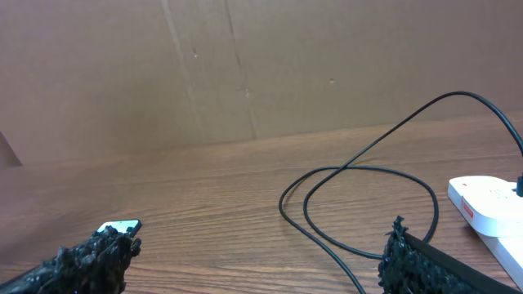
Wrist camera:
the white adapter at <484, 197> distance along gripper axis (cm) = 15
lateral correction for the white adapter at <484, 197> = right
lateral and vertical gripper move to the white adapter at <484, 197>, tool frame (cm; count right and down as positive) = [23, 9]
